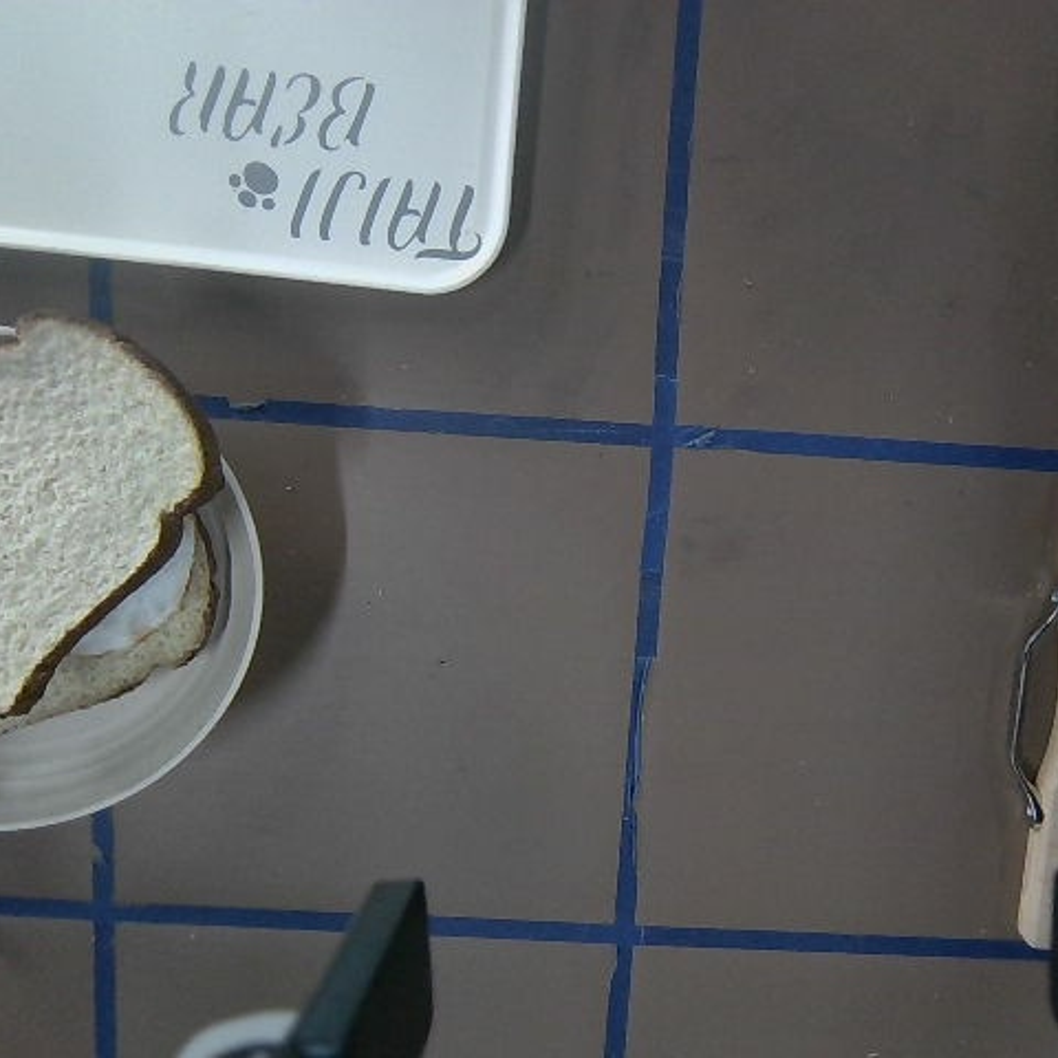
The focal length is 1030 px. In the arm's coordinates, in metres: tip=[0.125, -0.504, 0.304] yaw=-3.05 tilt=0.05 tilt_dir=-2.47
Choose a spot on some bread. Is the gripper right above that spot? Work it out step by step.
Bread: at (82, 452)
Where the gripper would land: (658, 599)
Error right in the image ≈ -0.205 m
Error up in the image ≈ 0.073 m
Image right, in the arm's axes = (cos(yaw), sin(yaw)) = (cos(-3.05), sin(-3.05)) = (-0.996, -0.091)
Image up, in the arm's axes = (-sin(yaw), cos(yaw)) = (0.091, -0.996)
Move = error right · image right + error up · image up = -0.205 · (-0.996, -0.091) + 0.073 · (0.091, -0.996) = (0.211, -0.054) m
New position = tip + move = (0.125, -0.504) + (0.211, -0.054) = (0.336, -0.558) m
Length of the move = √(0.211² + (-0.054)²) = 0.218 m
Lined up (within 0.02 m)? 0.218 ≥ 0.02, so no
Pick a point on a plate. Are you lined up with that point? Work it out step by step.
Plate: at (71, 765)
Where the gripper would land: (658, 599)
Error right in the image ≈ -0.261 m
Error up in the image ≈ -0.064 m
Image right, in the arm's axes = (cos(yaw), sin(yaw)) = (cos(-3.05), sin(-3.05)) = (-0.996, -0.091)
Image up, in the arm's axes = (-sin(yaw), cos(yaw)) = (0.091, -0.996)
Move = error right · image right + error up · image up = -0.261 · (-0.996, -0.091) + (-0.064) · (0.091, -0.996) = (0.254, 0.087) m
New position = tip + move = (0.125, -0.504) + (0.254, 0.087) = (0.379, -0.417) m
Length of the move = √(0.254² + 0.087²) = 0.268 m
Lined up (within 0.02 m)? 0.268 ≥ 0.02, so no
